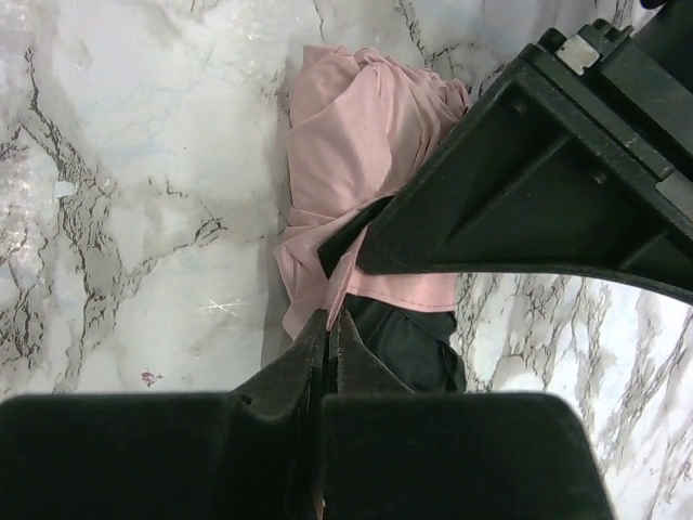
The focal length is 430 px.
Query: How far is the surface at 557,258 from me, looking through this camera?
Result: The surface at 557,258 sits about 13.2 centimeters away.
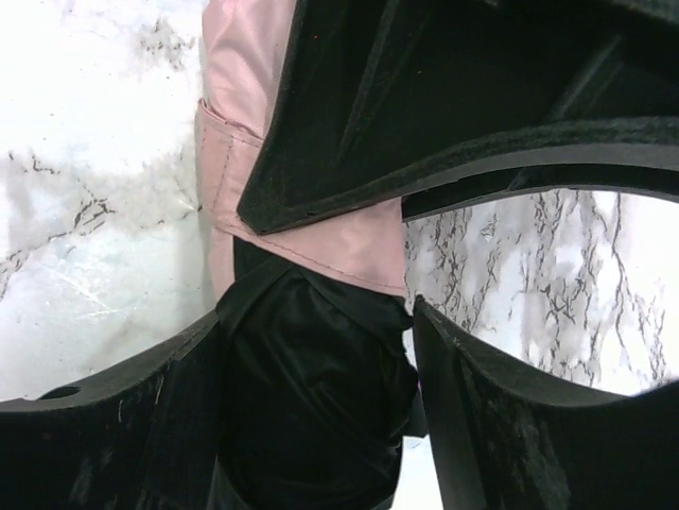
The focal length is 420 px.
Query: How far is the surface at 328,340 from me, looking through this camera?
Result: The surface at 328,340 sits about 11.2 centimeters away.
